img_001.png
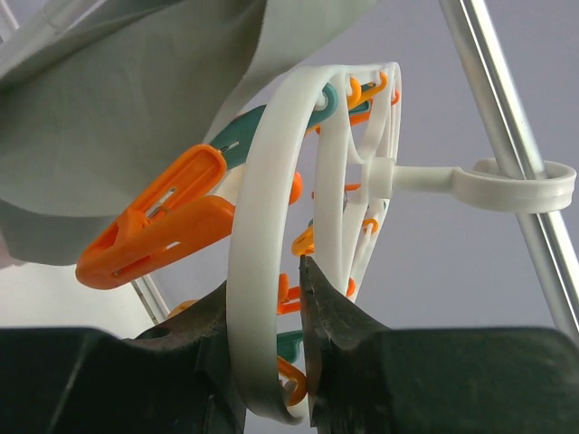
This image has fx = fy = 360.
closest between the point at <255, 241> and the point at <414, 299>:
The point at <255, 241>.
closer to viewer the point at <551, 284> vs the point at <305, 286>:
The point at <305, 286>.
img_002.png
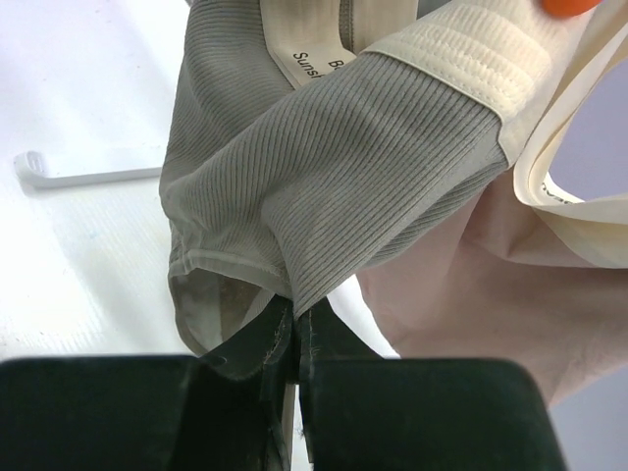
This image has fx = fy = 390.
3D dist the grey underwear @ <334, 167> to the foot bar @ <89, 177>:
14.8 inches.
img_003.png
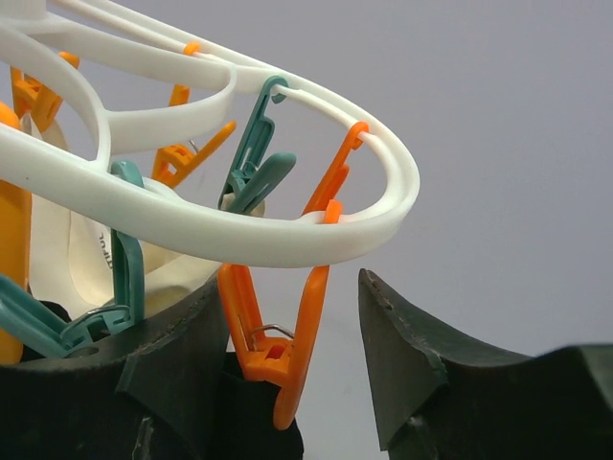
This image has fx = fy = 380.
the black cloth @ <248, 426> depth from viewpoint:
4.9 inches.
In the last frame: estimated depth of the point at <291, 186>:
14.6 inches.
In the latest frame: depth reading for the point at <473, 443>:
2.1 inches.
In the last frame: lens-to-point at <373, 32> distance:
12.4 inches.
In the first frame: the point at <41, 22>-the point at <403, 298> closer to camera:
The point at <41, 22>.
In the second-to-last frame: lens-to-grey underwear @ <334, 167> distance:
4.3 inches.
